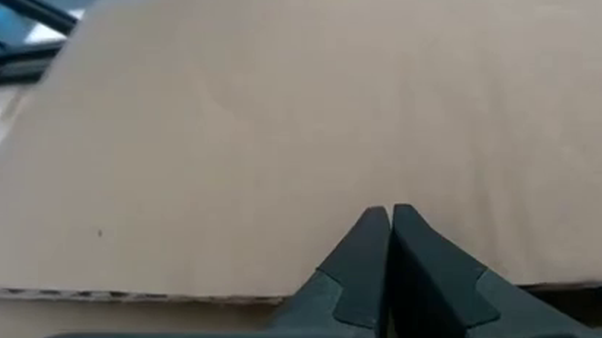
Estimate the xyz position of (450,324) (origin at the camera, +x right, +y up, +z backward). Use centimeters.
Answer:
(2.0, -2.1, -6.2)

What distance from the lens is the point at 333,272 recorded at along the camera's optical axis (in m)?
0.073

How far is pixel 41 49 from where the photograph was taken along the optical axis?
0.720 metres

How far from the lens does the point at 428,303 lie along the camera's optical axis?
0.234 feet

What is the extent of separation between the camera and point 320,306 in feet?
0.205

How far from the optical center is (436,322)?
68 mm

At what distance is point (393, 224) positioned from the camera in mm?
94

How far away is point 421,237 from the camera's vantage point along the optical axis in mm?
85

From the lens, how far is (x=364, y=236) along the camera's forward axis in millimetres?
86

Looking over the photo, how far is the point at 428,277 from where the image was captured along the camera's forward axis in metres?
0.072
